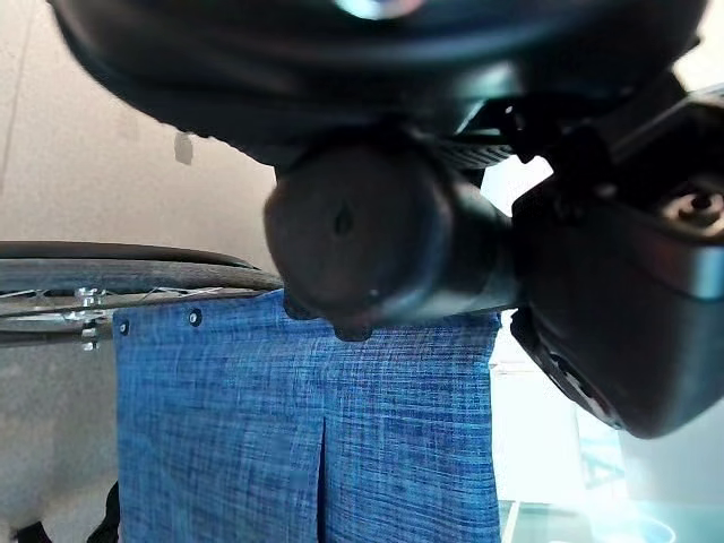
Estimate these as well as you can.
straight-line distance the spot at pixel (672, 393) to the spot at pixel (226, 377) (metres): 0.234
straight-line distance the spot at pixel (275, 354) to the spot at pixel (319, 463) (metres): 0.069
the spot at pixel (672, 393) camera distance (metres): 0.063
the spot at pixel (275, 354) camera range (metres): 0.216
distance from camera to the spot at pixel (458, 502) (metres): 0.160
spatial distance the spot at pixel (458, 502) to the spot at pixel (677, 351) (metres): 0.136
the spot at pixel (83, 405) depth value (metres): 0.482
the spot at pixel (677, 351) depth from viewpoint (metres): 0.059
